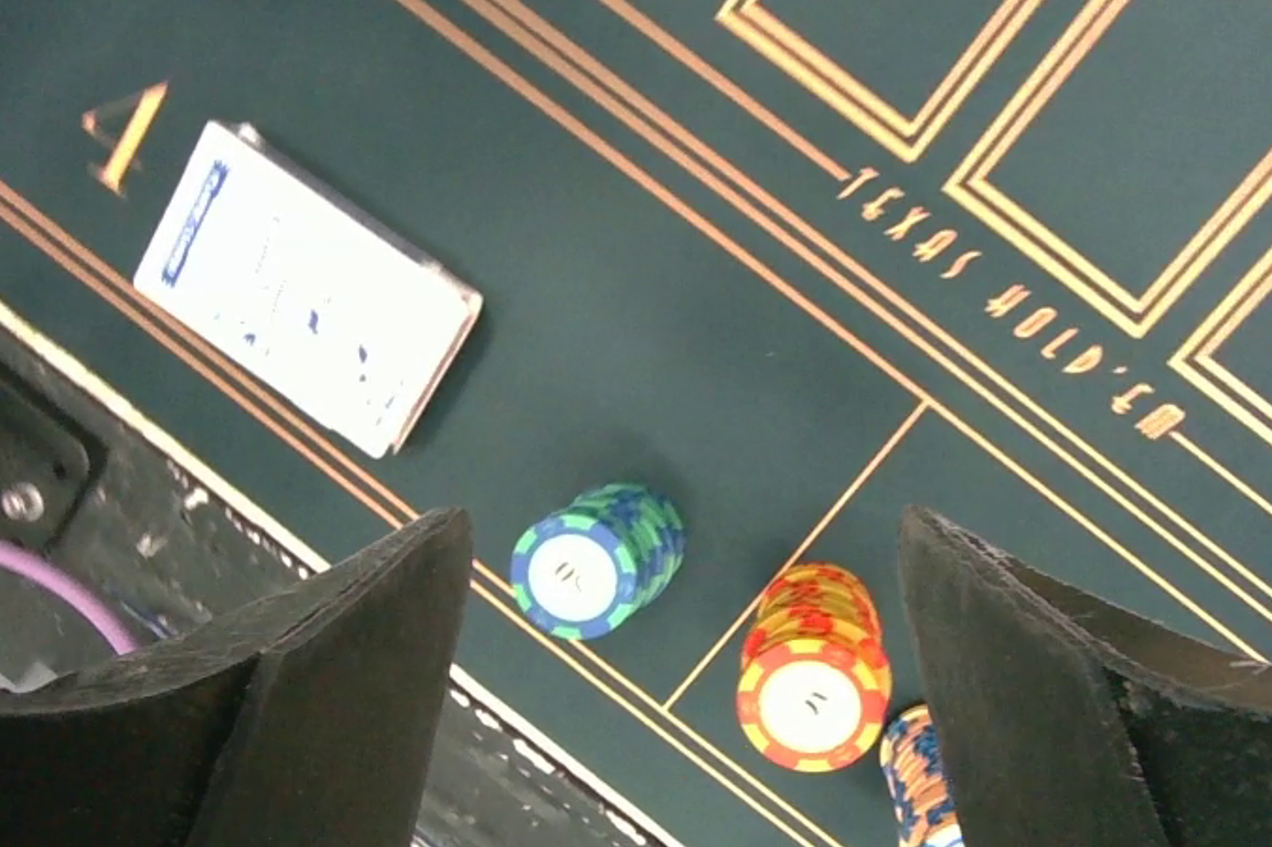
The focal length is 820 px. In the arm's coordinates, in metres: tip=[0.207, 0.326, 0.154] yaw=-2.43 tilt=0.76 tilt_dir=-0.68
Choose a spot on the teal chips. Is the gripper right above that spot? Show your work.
Teal chips: pixel (599, 559)
Going straight down, the gripper lands at: (745, 474)
Offset right in the picture ≈ -0.040 m
Offset up in the picture ≈ -0.021 m
Picture right, in the arm's axes = (cos(yaw), sin(yaw)) = (cos(-2.43), sin(-2.43)) = (-0.757, -0.653)
Picture up, in the arm's axes = (-sin(yaw), cos(yaw)) = (0.653, -0.757)
Move = offset right × picture right + offset up × picture up = -0.040 × (-0.757, -0.653) + (-0.021) × (0.653, -0.757) = (0.017, 0.042) m
Goal = tip + move = (0.207, 0.326) + (0.017, 0.042) = (0.224, 0.368) m
Distance to move = √(0.017² + 0.042²) = 0.045 m
Lined up (within 0.02 m)? 0.045 ≥ 0.02, so no
